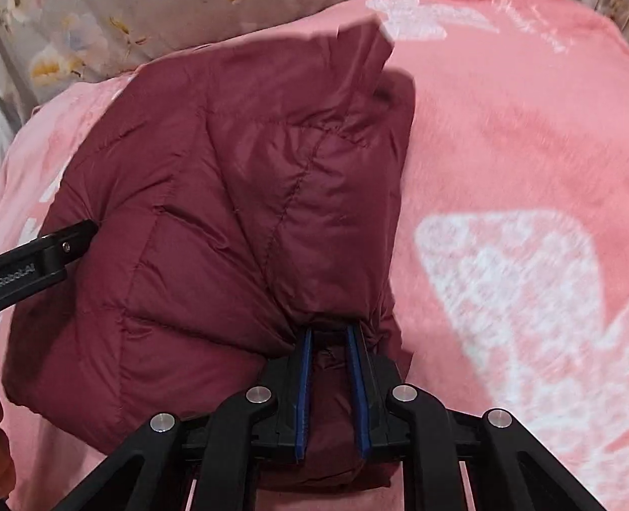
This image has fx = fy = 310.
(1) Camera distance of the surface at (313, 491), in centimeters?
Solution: 9.8 centimeters
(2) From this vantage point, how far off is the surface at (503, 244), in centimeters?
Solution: 14.1 centimeters
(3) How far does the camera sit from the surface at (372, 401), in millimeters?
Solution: 74 millimeters
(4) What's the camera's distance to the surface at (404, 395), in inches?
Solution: 2.8 inches
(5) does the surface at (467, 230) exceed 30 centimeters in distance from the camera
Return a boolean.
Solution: False
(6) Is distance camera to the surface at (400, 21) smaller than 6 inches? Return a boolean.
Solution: False
